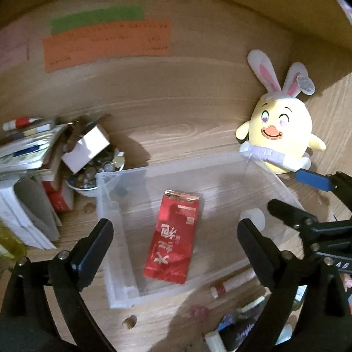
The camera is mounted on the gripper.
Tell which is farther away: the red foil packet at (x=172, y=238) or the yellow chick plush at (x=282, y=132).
That's the yellow chick plush.
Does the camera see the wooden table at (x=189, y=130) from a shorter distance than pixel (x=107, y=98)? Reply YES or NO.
NO
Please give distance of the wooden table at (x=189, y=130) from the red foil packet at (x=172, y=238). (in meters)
Close to 0.226 m.
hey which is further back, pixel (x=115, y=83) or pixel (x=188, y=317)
Probably pixel (x=115, y=83).
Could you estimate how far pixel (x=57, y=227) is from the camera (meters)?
About 0.213 m from the camera.
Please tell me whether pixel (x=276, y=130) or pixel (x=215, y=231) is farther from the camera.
It would be pixel (x=276, y=130).
